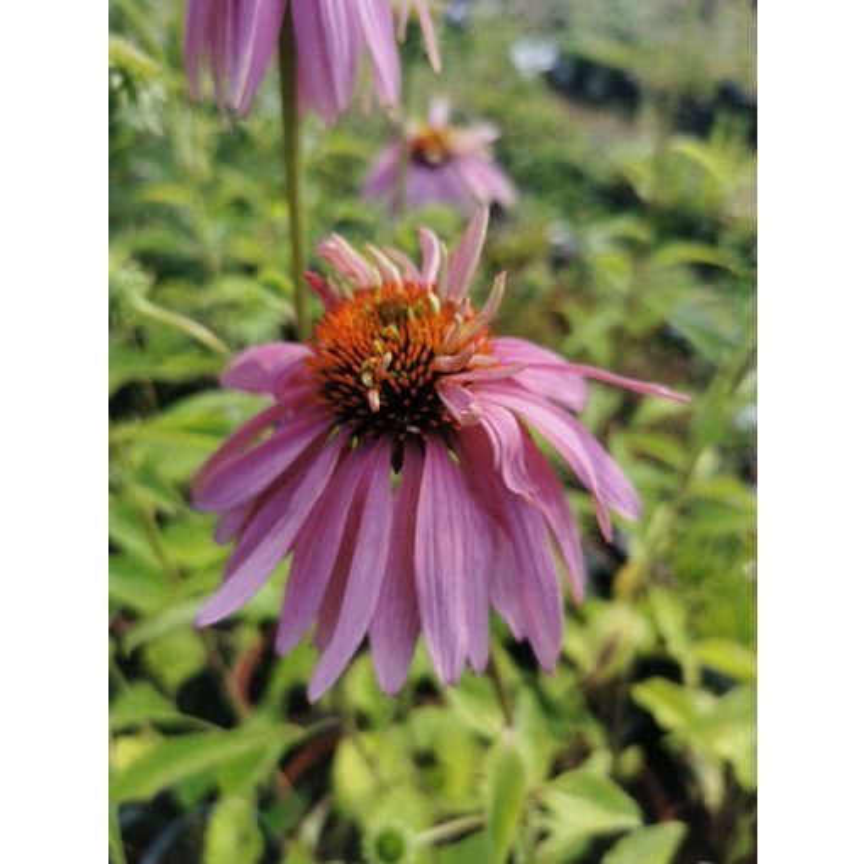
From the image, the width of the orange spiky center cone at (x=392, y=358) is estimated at 1.1 in.
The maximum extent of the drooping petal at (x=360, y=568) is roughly 1.7 in.
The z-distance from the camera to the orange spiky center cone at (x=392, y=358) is 9.1 in.
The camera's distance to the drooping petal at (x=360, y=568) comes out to 8.6 in.
